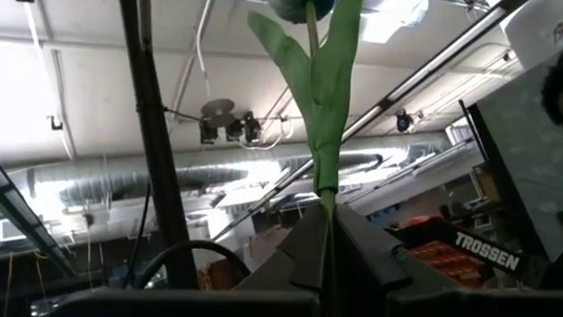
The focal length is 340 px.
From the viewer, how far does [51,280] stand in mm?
4554

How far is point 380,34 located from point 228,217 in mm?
3494

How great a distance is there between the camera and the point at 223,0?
8.135ft

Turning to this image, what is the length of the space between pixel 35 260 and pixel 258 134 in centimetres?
342.5

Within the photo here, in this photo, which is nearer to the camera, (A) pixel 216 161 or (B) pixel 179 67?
(B) pixel 179 67

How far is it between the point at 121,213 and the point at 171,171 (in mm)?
4433

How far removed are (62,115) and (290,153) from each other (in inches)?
104.24

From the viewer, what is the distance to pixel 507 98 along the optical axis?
1.524m

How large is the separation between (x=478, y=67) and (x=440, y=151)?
149.2cm

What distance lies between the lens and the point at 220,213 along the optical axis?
16.682 ft

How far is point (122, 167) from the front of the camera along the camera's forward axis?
3.873 meters

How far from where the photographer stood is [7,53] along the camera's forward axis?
238.6 cm

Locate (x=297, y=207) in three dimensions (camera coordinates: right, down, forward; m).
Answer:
(0.256, 0.761, 5.273)

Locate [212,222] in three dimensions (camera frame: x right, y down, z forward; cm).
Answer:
(-99.5, 92.6, 498.2)

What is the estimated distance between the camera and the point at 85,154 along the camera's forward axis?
3.725 meters

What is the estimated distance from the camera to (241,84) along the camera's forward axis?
11.173 ft

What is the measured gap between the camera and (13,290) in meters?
4.413

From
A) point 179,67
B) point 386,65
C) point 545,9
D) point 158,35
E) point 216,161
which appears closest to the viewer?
point 545,9

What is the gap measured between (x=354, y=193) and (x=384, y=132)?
3.459 feet

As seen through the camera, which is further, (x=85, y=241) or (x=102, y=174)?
(x=85, y=241)

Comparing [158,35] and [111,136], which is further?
[111,136]

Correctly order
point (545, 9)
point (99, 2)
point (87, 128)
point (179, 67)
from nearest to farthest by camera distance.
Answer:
1. point (545, 9)
2. point (99, 2)
3. point (179, 67)
4. point (87, 128)

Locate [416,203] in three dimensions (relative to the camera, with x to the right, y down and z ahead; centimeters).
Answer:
(204.8, 67.9, 503.9)
